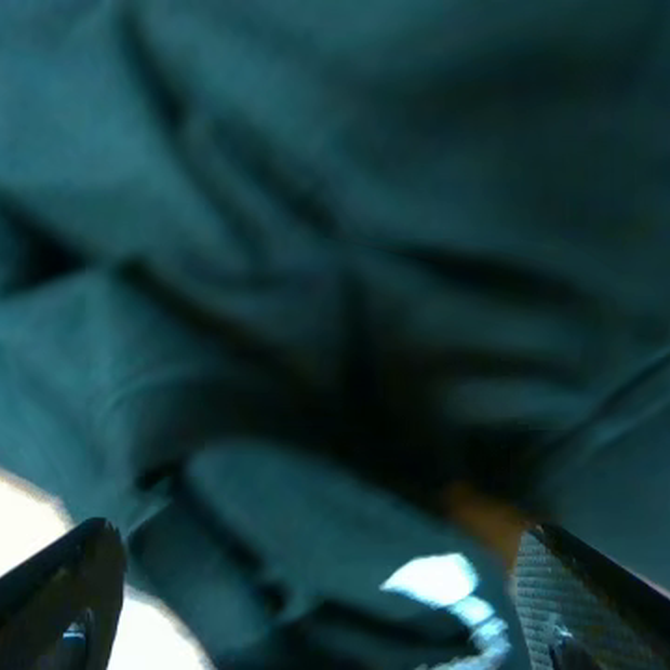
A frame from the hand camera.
**Question:** How far ahead, along the approach direction, is the black garment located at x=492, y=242 from the gripper fingers?
Options: 8.9 cm | 5.6 cm | 14.1 cm | 22.3 cm
**Answer:** 5.6 cm

**Question:** sideways and vertical correction to aim the gripper at the black garment?
Options: right 3.8 cm, then up 3.4 cm | right 3.8 cm, then down 3.4 cm | left 3.8 cm, then down 3.4 cm | left 3.8 cm, then up 3.4 cm
**Answer:** right 3.8 cm, then up 3.4 cm

